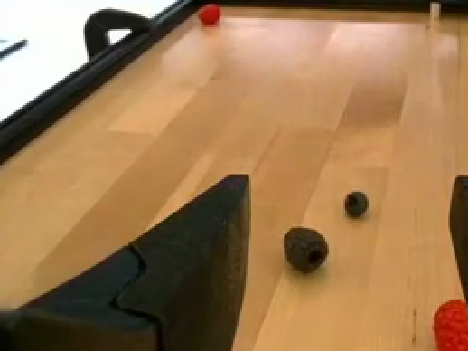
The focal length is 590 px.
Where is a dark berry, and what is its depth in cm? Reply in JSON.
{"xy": [306, 248], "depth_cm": 34.0}
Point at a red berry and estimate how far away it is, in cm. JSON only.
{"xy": [454, 330], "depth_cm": 28.1}
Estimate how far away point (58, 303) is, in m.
0.061
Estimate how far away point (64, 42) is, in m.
3.322
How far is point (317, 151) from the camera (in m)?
0.465
